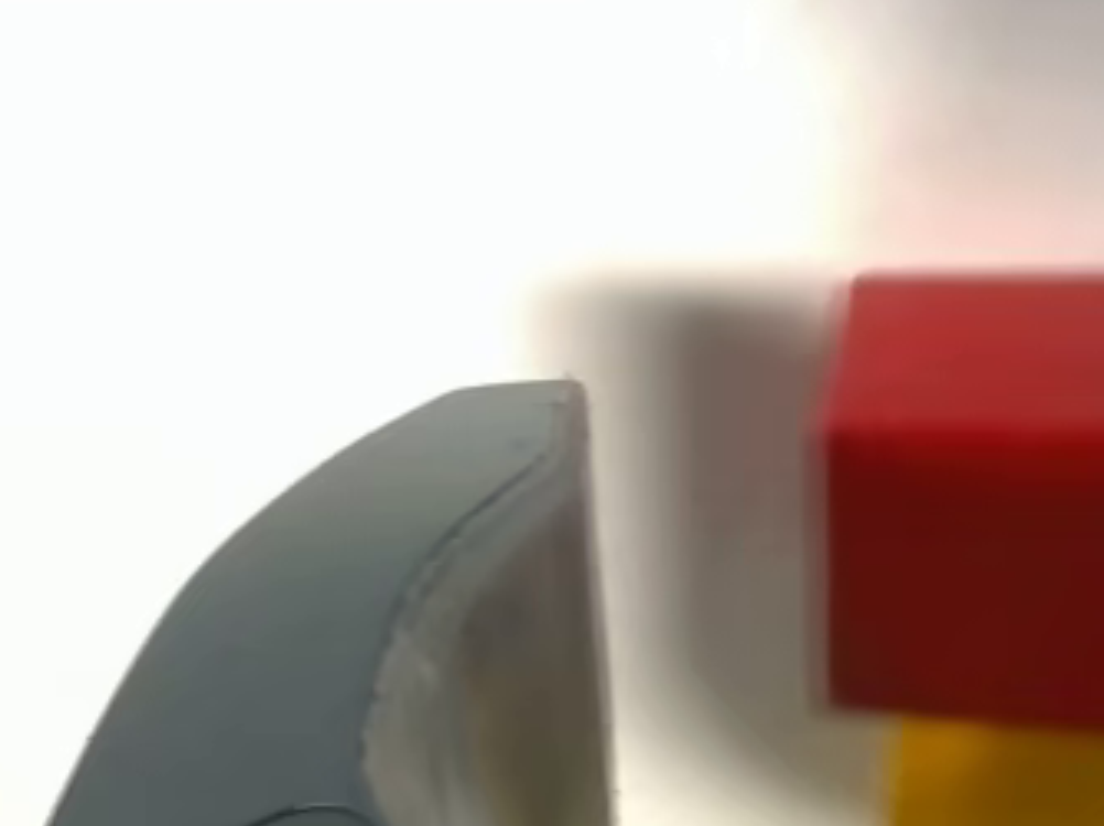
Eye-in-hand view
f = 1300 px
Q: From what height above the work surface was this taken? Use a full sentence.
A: The camera is 160 mm above the work surface.
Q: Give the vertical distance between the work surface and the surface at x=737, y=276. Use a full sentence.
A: Relative to the work surface, the height of the surface at x=737, y=276 is 0 mm.
